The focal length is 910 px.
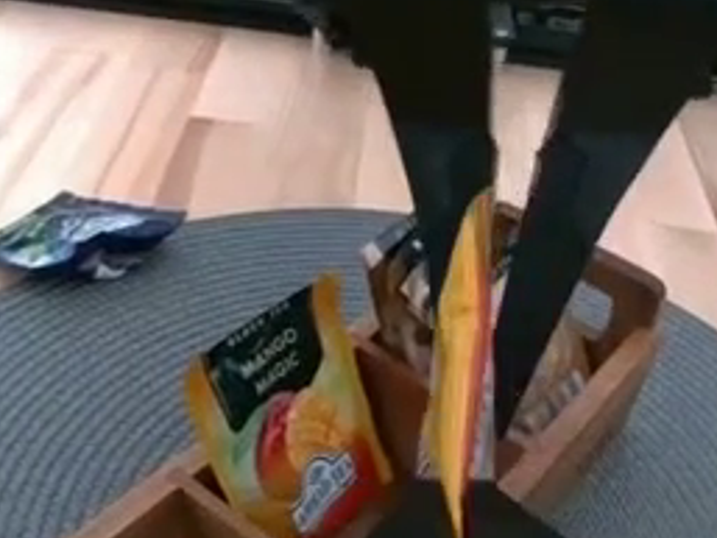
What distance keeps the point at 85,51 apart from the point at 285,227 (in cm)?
20.1

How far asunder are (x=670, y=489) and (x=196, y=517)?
17.5cm

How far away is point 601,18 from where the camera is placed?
0.130 meters

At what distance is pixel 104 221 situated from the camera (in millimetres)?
379

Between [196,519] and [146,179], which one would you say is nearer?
[196,519]

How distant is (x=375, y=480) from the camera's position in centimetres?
28.5

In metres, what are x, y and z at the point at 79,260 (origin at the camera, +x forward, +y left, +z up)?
(0.368, 0.113, 0.003)

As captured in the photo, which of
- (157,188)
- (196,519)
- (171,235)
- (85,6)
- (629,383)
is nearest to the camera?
(196,519)

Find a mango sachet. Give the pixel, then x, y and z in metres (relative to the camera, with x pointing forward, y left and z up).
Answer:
(288,411), at (0.253, 0.020, -0.040)

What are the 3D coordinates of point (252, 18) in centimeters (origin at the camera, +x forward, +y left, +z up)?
(58.5, 6.6, 15.5)

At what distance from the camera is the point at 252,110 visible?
503mm

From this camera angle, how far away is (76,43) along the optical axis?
21.40 inches

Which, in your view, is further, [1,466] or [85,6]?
[85,6]

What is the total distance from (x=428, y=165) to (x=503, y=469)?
14.0 centimetres

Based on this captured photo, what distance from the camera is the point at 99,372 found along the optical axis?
13.01 inches

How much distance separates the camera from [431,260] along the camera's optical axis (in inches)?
6.08

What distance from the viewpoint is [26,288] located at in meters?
0.363

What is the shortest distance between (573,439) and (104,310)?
19.0 centimetres
